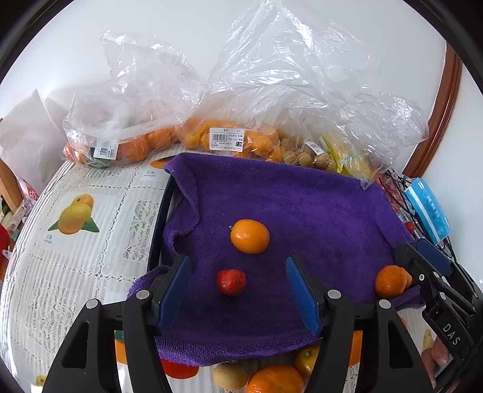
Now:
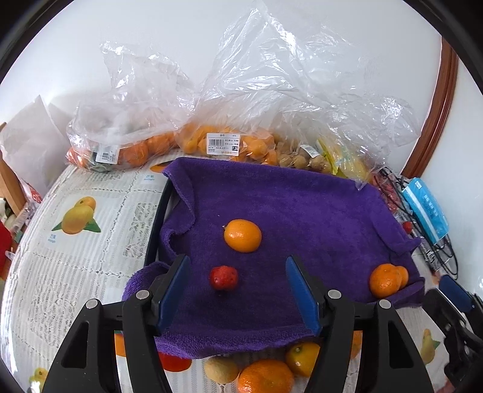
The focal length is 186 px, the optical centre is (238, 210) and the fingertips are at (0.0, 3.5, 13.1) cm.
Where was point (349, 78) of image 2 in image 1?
[361, 77]
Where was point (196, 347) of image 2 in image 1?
[206, 356]
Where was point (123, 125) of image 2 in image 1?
[123, 118]
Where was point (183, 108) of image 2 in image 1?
[187, 101]
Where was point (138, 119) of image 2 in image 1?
[140, 112]
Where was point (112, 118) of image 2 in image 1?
[111, 111]
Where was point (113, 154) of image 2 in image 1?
[112, 149]
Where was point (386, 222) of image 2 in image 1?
[391, 223]
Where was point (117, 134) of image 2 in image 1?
[117, 128]
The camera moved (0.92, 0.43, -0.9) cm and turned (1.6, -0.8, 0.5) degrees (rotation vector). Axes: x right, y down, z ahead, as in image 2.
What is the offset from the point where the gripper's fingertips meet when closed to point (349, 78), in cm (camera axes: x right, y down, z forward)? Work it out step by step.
Same point in image 1: (361, 77)
Lens distortion: too large to triangulate
Depth by eye ≈ 13.8 cm
Right of the camera ≈ 12.2 cm
Down from the camera ≈ -14.4 cm
From the fingertips = (right, down, depth) - fingertips = (12.2, -14.4, 13.8) - (0.0, 3.5, 13.1) = (12.2, -17.9, 0.7) cm
Between the fingers? no
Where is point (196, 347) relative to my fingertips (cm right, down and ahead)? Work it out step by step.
Same point in image 1: (206, 356)
Lens distortion: too large to triangulate
Depth by eye ≈ 9.5 cm
Right of the camera ≈ -2.7 cm
Down from the camera ≈ 8.9 cm
From the fingertips = (right, down, depth) - fingertips = (-2.7, 8.9, 9.5) - (0.0, 3.5, 13.1) = (-2.7, 5.4, -3.6) cm
Between the fingers? no
